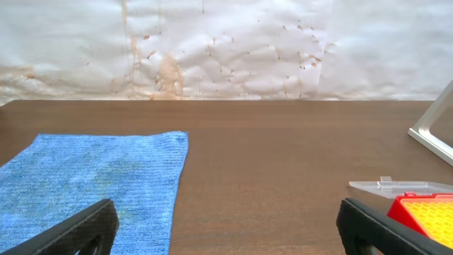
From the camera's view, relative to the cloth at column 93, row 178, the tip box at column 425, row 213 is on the right.
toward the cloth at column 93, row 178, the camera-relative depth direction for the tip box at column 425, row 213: farther
